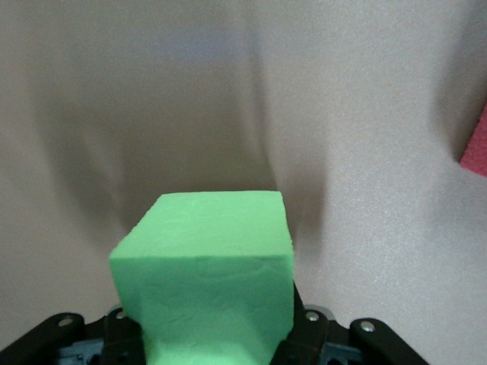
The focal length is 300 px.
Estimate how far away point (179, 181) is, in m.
0.16
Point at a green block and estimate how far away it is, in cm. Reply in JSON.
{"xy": [202, 270], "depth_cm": 9.2}
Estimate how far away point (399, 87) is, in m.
0.13
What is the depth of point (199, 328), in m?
0.10
